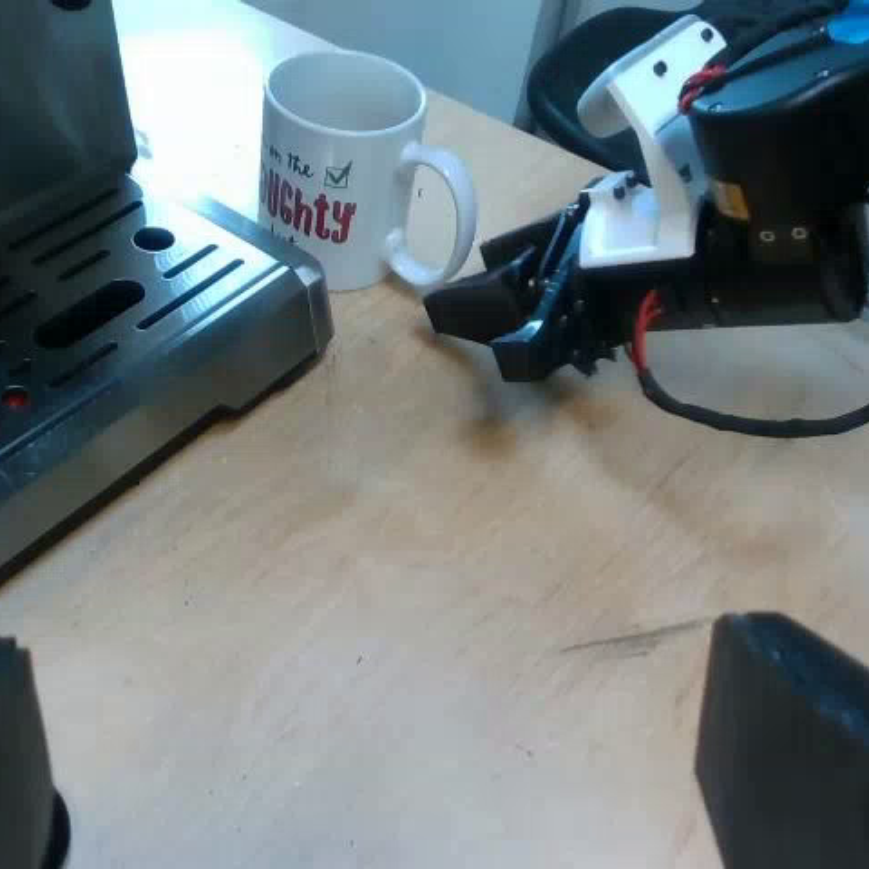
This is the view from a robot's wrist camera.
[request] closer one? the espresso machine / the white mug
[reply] the espresso machine
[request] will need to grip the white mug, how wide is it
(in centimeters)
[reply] about 10.2 cm
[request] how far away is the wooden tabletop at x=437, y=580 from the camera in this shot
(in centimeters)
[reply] about 45.1 cm
